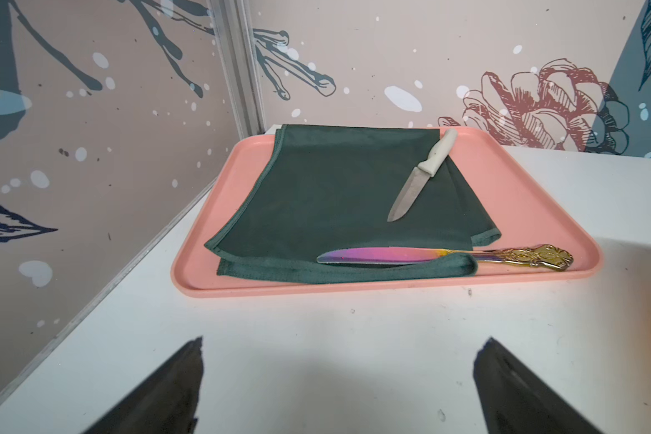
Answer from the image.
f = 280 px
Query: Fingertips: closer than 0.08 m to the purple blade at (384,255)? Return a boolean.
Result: false
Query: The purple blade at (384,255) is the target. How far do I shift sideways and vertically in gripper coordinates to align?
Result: right by 0.039 m, then down by 0.077 m
